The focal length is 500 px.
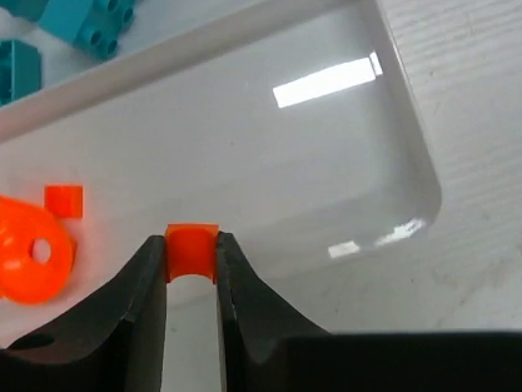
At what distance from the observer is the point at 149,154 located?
229mm

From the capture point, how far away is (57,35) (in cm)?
19.8

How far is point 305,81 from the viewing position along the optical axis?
21.7 cm

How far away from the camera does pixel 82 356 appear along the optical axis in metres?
0.060

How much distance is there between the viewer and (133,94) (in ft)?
0.748

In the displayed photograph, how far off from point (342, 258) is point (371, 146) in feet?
0.164

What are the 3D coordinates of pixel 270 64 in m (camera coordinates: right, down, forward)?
(0.004, -0.058, 0.218)

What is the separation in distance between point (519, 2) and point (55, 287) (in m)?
0.232

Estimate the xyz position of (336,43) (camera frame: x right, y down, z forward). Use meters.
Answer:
(0.032, -0.065, 0.214)

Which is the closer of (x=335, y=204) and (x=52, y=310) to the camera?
(x=335, y=204)

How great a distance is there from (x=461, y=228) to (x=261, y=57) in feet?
0.365

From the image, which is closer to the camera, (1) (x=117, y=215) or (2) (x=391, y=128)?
(2) (x=391, y=128)

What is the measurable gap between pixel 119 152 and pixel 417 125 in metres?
0.133

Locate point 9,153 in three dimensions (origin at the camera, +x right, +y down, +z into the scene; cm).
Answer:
(-12.8, -2.2, 24.0)

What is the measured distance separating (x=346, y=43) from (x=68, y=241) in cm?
15.2

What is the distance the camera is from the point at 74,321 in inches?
3.25

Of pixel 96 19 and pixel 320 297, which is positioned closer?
pixel 96 19

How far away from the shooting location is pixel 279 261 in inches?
8.82

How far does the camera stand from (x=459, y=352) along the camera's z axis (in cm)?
3.5

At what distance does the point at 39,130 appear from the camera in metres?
0.236

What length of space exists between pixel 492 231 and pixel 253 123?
0.108 meters
